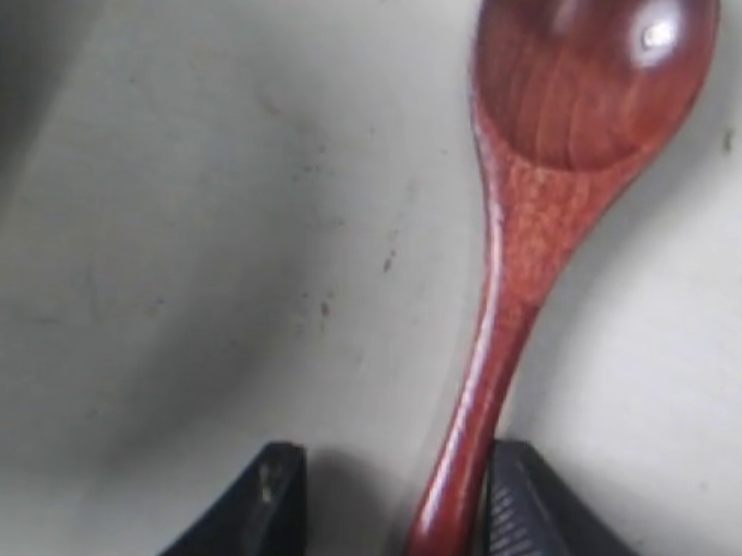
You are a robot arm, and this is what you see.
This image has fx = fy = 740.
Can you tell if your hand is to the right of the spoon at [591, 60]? No
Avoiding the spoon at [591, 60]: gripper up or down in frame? Down
